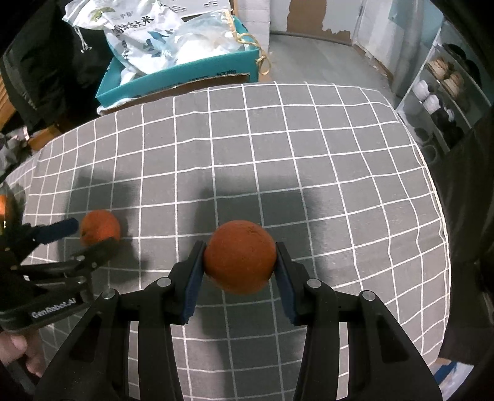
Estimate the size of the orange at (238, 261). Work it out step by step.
Actual span ≈ 4.0 cm
Edge pixels: (224, 289), (257, 224)
Span in the image = √((257 − 224)² + (289 − 224)²) = 73 px
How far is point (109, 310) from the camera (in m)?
0.050
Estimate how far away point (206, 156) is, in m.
0.188
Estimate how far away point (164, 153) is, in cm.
19.0
